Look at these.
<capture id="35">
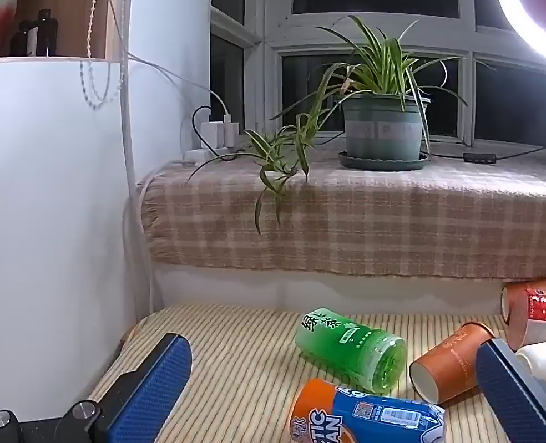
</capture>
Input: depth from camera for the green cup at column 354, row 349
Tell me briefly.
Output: 322 millimeters or so.
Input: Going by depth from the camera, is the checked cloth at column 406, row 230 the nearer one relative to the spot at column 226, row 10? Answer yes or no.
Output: yes
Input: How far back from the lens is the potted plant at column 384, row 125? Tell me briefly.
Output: Approximately 487 millimeters.
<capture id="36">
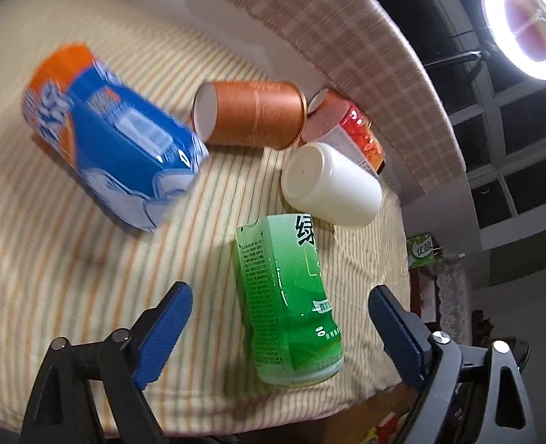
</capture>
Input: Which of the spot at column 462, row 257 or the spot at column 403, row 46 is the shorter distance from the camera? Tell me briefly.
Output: Looks like the spot at column 403, row 46.
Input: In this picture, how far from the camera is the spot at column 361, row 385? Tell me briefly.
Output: Close to 251 millimeters.
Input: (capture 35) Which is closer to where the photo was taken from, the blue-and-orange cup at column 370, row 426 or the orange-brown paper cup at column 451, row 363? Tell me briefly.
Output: Going with the blue-and-orange cup.
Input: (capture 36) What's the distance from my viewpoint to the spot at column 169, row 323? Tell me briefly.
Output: 86 millimeters, roughly.
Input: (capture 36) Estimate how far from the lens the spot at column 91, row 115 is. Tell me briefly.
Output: The spot at column 91, row 115 sits about 88 millimeters away.
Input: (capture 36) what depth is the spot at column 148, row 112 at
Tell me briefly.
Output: 108 millimeters from the camera.
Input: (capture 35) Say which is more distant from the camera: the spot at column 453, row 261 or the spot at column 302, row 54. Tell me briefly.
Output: Probably the spot at column 302, row 54.
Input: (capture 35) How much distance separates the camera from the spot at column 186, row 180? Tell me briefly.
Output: The depth is 511 millimeters.
